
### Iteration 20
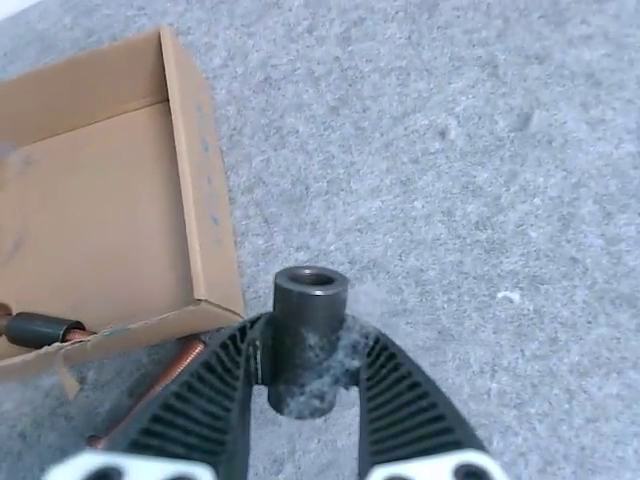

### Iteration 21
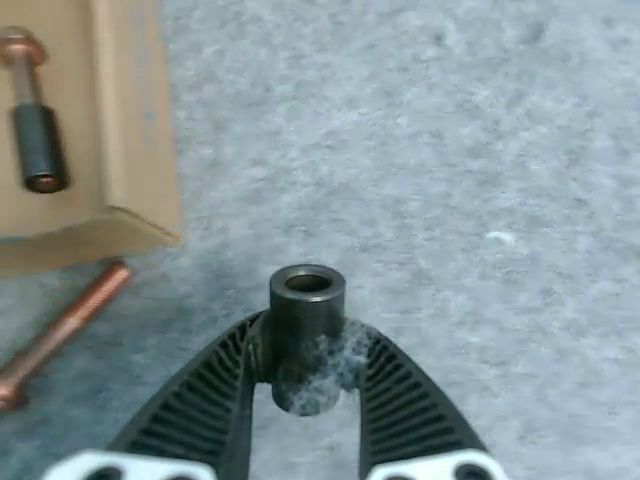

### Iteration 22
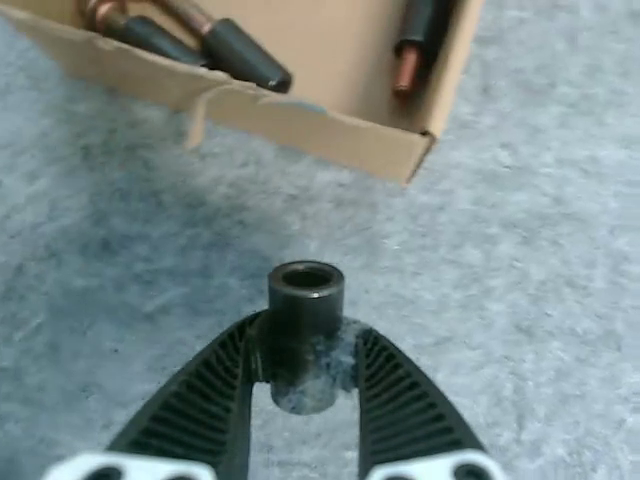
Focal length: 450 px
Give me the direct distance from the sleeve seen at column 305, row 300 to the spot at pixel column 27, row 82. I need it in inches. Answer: 6.8
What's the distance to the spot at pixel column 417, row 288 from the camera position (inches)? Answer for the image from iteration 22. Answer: 7.0
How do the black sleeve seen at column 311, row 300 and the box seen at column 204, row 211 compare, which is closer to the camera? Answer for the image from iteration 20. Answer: black sleeve
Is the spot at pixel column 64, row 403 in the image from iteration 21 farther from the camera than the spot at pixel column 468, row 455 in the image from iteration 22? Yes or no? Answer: yes
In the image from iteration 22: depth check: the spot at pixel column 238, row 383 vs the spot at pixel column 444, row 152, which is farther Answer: spot at pixel column 444, row 152
